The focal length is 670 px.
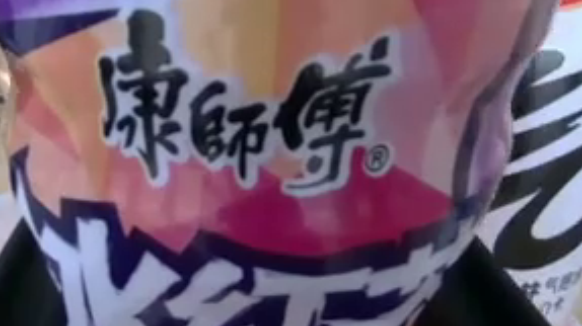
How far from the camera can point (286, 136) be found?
6.1 cm

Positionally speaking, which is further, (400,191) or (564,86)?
(564,86)

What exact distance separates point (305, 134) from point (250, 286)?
17 millimetres

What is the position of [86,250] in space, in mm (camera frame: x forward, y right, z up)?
(67, -21, -9)

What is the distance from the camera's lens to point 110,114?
0.197 ft

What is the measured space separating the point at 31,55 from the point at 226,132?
0.065 feet

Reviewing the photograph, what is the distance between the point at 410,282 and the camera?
0.074 m

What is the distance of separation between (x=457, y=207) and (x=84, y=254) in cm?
3.9

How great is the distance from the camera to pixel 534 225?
0.148 metres

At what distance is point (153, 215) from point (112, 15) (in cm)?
1.9

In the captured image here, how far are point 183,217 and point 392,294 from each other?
0.025 m

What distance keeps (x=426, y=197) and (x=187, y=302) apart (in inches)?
1.04

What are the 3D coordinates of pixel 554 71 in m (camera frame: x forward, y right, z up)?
(0.135, 0.049, 0.017)

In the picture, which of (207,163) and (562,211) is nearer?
(207,163)

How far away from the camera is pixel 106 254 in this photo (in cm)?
6.6

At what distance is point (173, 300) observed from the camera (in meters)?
0.068

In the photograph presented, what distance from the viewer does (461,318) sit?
91 mm

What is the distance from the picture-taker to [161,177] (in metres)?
0.062

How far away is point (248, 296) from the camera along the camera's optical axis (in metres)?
0.068

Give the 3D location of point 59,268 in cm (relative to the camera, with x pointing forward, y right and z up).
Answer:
(7.0, -2.5, -1.2)

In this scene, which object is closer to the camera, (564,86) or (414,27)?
(414,27)
